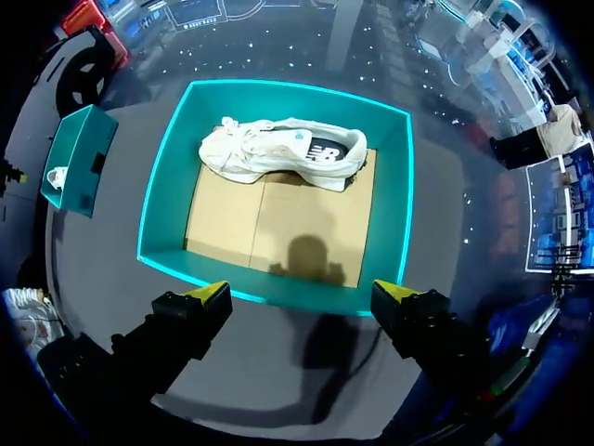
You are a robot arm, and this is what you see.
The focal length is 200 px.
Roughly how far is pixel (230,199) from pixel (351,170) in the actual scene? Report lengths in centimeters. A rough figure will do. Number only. 22
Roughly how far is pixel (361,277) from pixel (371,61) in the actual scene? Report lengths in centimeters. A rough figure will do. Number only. 58
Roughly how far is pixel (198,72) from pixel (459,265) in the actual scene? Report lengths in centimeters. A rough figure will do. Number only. 88
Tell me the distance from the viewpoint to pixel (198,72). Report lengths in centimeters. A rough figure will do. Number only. 40
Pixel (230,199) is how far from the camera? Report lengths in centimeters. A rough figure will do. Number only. 36
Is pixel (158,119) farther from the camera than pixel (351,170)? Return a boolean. True
